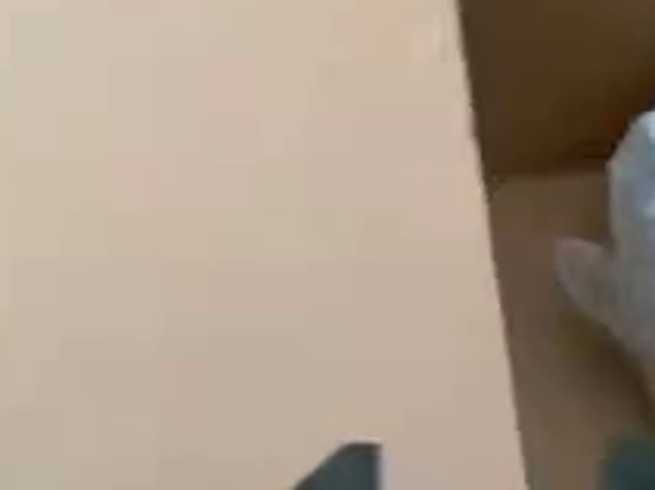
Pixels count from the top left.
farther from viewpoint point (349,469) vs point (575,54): point (575,54)
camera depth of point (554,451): 425 millimeters
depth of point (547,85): 435 millimeters
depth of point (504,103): 444 millimeters
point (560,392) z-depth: 438 millimeters
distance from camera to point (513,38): 409 millimeters
